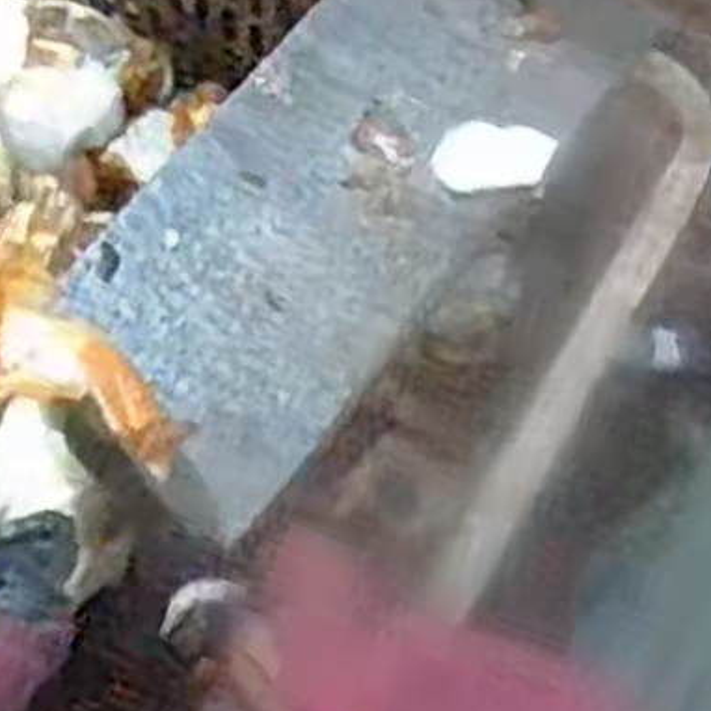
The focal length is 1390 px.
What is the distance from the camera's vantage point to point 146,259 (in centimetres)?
50.0

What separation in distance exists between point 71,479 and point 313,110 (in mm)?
191

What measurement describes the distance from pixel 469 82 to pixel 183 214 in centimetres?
12.1

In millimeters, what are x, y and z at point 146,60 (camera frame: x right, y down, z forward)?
(-108, -151, 704)

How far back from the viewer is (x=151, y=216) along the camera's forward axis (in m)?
0.50

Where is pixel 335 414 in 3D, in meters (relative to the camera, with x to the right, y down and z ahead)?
(-0.007, 0.020, 0.488)

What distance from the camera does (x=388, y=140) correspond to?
0.52m

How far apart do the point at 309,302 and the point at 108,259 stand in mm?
74

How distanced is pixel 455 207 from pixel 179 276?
0.342 ft

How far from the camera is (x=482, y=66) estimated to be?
0.53 meters

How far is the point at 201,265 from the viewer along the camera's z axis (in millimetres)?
502

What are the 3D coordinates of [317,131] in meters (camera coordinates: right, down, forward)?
(-0.014, -0.085, 0.521)

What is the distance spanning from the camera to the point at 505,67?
1.740ft

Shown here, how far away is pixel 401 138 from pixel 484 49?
0.165ft

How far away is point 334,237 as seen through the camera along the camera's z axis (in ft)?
1.67

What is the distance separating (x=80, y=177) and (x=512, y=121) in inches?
9.58

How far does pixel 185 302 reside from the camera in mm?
498

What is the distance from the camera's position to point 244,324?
0.50 m
